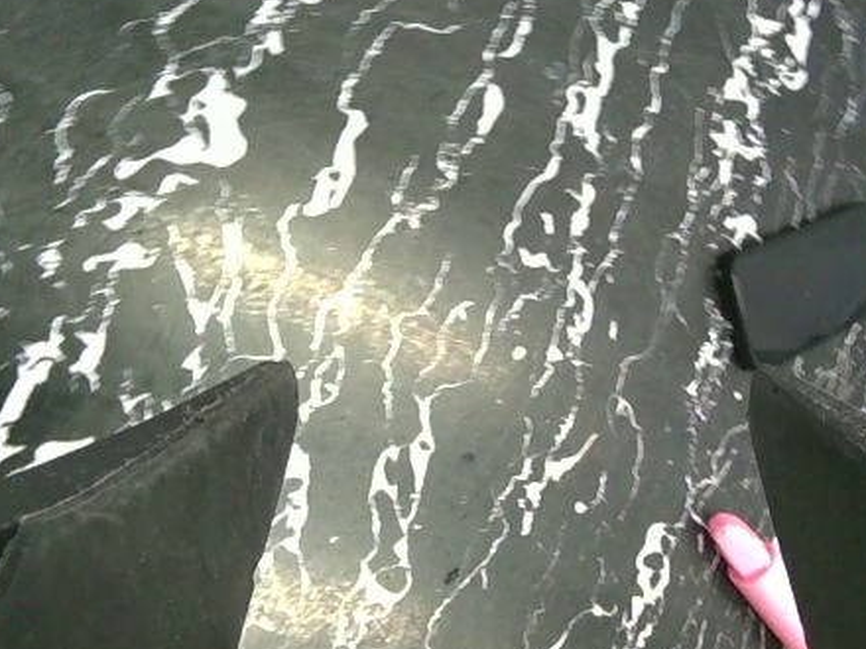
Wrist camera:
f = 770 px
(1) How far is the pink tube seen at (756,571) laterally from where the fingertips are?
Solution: My estimate is 13.0 centimeters right.
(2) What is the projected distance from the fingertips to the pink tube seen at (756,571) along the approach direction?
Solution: 7.6 centimeters from the fingertips.
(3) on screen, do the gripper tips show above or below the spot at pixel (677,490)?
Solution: In the 2D image, the gripper tips are above the spot at pixel (677,490).
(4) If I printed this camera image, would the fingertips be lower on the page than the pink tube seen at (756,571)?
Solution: No.
